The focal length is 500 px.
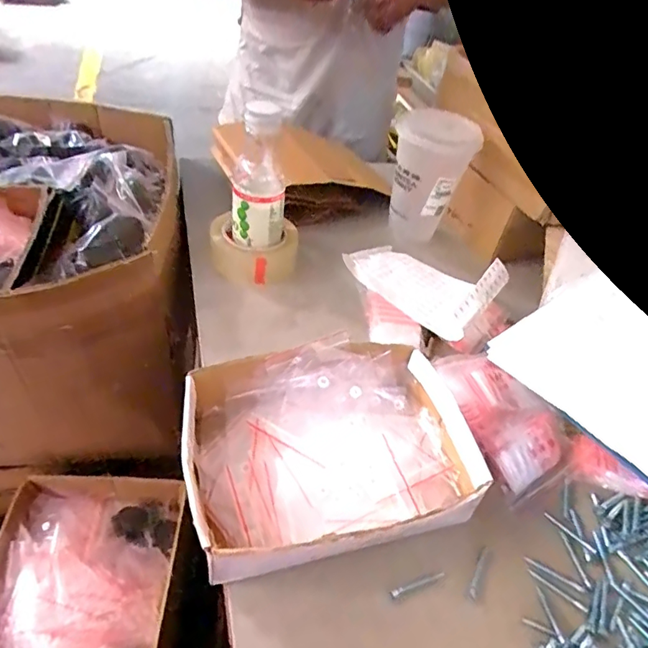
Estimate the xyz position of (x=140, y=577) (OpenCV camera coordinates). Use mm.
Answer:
(-256, 354, 697)

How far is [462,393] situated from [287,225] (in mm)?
304

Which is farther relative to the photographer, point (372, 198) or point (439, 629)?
point (372, 198)

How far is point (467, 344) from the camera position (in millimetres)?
595

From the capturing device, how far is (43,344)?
56.8cm

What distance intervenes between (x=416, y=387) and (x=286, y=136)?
0.69 metres

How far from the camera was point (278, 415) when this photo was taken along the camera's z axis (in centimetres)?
46.6

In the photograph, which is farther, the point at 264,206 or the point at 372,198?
the point at 372,198

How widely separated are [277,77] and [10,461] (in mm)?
863

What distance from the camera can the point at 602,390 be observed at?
1.393 ft

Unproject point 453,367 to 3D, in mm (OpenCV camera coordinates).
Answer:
(136, 45, 524)

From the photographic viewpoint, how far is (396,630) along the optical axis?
37.2cm

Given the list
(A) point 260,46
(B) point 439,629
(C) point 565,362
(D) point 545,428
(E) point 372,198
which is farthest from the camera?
(A) point 260,46

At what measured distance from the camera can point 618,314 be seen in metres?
0.49

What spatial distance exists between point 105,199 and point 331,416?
1.337 feet

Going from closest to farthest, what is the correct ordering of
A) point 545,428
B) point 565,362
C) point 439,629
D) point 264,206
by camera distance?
point 439,629 → point 565,362 → point 545,428 → point 264,206

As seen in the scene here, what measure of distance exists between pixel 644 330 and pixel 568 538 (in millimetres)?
208

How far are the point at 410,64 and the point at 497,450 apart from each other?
1339 mm

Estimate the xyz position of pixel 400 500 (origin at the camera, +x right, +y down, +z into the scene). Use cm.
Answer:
(6.4, 14.6, 41.4)

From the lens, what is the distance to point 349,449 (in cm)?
44.7

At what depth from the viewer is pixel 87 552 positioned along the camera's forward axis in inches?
27.90

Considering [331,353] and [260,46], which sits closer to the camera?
[331,353]

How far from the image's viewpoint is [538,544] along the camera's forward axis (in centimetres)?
43.0
